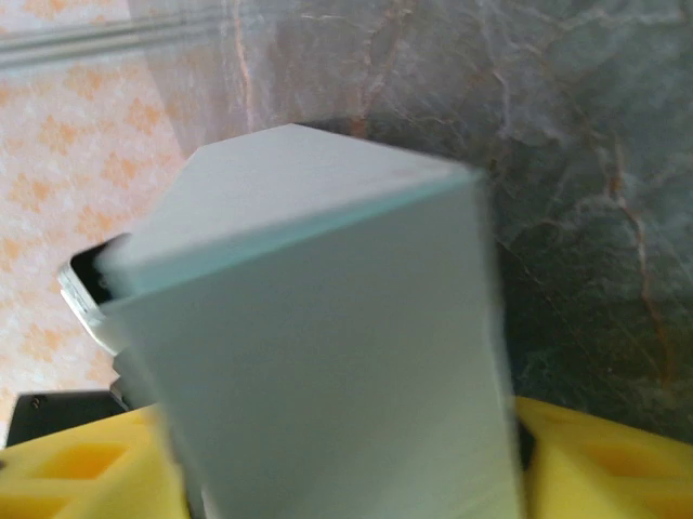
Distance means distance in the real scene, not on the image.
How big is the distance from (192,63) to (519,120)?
31.7cm

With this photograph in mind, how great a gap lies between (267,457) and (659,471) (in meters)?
0.060

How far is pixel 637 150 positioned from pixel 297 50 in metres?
0.124

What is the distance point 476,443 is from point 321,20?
0.123m

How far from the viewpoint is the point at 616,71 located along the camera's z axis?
0.199 ft

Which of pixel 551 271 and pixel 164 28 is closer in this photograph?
pixel 551 271

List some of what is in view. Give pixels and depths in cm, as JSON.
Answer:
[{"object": "box", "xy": [325, 324], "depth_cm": 5.6}]

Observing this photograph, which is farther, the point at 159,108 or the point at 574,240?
the point at 159,108

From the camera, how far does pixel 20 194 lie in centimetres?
60.5

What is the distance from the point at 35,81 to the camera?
613 millimetres

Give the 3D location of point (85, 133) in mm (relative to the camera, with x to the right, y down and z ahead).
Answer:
(-404, -186, 636)

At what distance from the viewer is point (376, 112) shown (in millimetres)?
121

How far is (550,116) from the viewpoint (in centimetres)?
7.2

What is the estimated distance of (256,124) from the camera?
232mm

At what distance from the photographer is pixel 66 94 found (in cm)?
62.8

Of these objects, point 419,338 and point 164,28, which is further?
point 164,28

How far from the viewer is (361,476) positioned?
63mm

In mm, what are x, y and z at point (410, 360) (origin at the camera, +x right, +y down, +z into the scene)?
(9, 15, 61)
